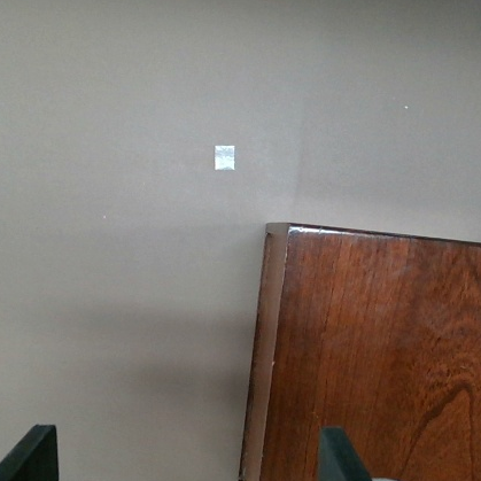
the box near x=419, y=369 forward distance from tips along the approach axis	19.1 centimetres.
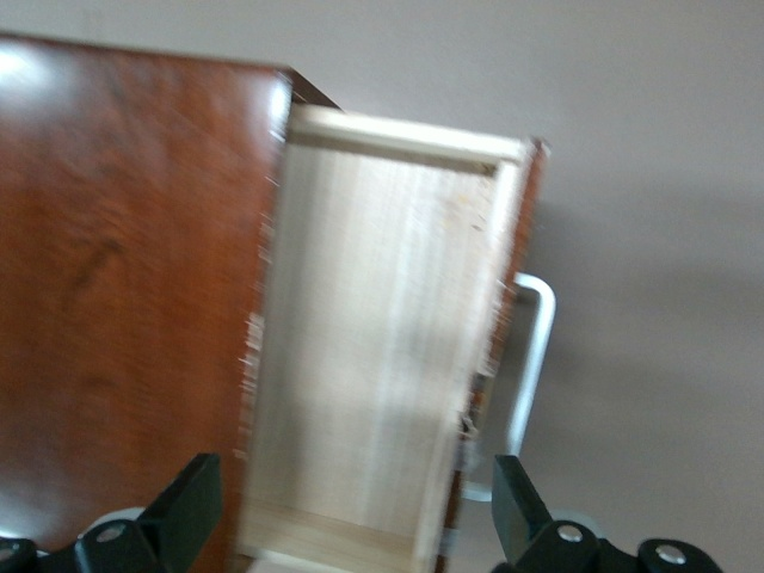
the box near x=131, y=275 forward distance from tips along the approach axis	12.8 centimetres.
